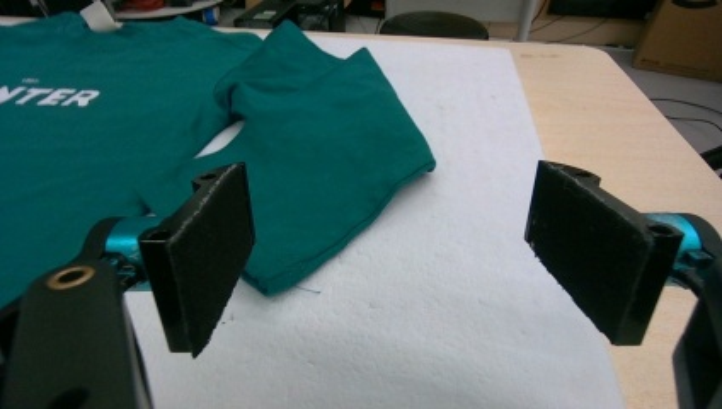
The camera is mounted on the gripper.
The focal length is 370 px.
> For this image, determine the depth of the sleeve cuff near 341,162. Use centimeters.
The camera is 20.7 cm from the sleeve cuff near 341,162.
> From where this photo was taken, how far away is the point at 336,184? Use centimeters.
I'd estimate 19.5 cm.
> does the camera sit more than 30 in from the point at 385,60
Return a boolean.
False
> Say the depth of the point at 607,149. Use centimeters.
I'd estimate 24.1 cm.
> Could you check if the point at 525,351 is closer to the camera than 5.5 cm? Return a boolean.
False
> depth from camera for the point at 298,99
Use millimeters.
250 mm or so.
